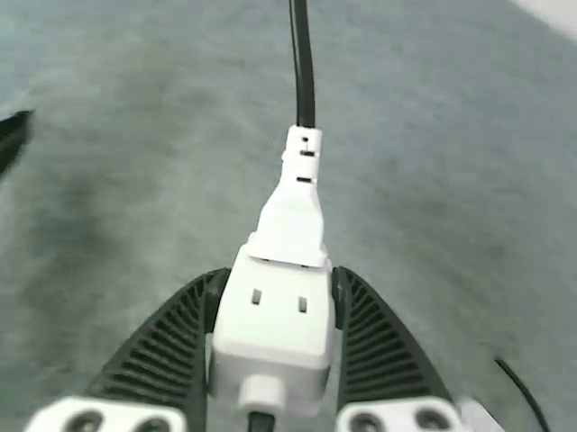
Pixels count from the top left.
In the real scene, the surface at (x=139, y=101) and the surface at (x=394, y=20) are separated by 219 mm, point to point.
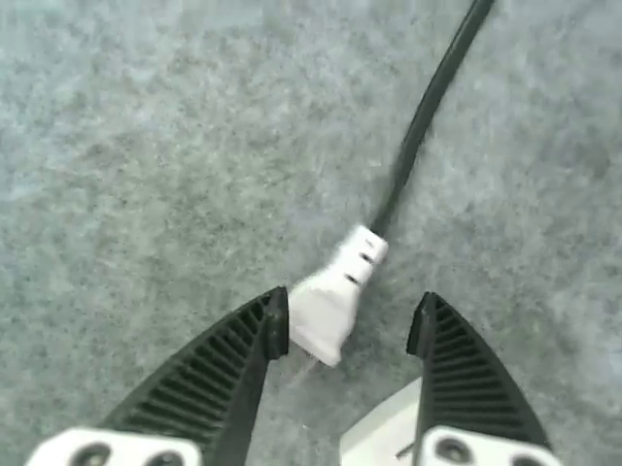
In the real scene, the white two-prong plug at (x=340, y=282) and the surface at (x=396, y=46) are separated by 72 mm, point to point.
